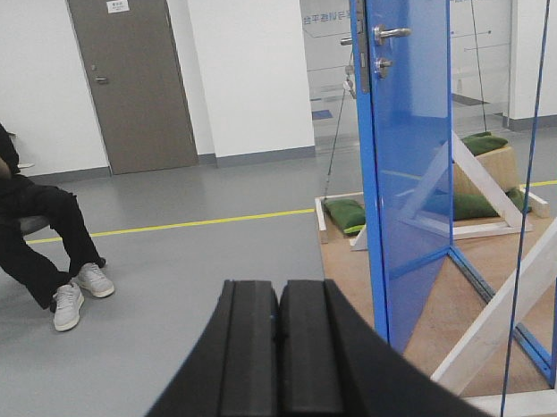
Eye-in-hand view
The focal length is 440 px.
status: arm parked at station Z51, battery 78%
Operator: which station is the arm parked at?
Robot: The arm is parked at station Z51.
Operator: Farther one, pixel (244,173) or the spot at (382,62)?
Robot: pixel (244,173)
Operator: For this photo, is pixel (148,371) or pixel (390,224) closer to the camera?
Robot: pixel (390,224)
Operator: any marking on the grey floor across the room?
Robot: A long yellow line
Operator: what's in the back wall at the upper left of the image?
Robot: A closed grey-brown door
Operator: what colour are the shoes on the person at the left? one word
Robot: White
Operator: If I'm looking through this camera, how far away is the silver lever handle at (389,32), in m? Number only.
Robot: 1.09
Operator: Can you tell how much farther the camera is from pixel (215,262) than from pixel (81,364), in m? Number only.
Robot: 0.66
